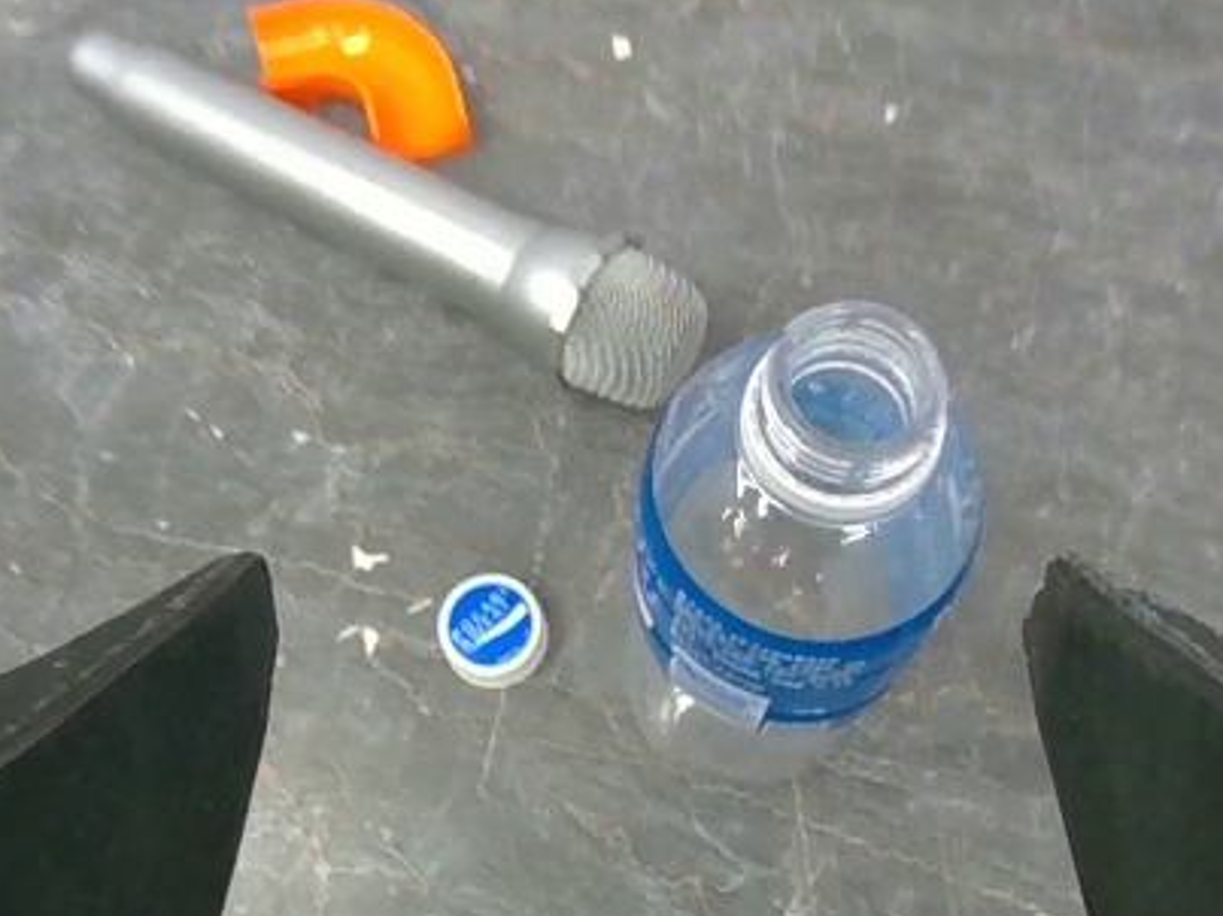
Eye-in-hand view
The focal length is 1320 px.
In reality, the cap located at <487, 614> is 3.0 cm wide.
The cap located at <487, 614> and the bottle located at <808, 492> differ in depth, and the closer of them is the bottle.
